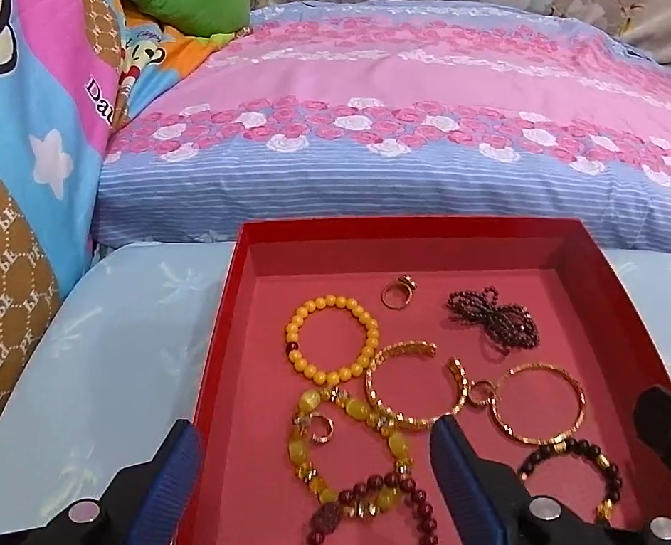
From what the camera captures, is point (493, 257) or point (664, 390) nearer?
point (664, 390)

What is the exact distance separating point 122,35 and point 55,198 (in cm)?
36.5

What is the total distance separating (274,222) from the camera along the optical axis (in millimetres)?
282

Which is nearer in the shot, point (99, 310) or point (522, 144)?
point (99, 310)

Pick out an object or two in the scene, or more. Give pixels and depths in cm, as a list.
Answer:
- red tray (213,373): 20.2 cm

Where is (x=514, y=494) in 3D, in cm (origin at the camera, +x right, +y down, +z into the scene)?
(3.7, 4.4, 7.5)

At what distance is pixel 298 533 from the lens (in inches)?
7.08

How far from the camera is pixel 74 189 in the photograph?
336 mm

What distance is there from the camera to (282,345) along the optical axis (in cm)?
26.5

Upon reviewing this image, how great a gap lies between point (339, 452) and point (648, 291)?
10.78 inches

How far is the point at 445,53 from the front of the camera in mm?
628

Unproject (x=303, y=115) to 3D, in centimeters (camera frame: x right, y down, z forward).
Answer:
(-3.1, -16.3, 43.2)

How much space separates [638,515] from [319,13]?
0.979 metres

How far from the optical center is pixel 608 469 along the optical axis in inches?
7.28

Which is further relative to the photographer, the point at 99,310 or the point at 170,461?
the point at 99,310

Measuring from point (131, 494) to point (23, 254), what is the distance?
0.882 feet

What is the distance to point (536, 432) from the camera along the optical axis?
21.3 centimetres

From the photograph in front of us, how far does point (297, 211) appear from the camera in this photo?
1.220ft
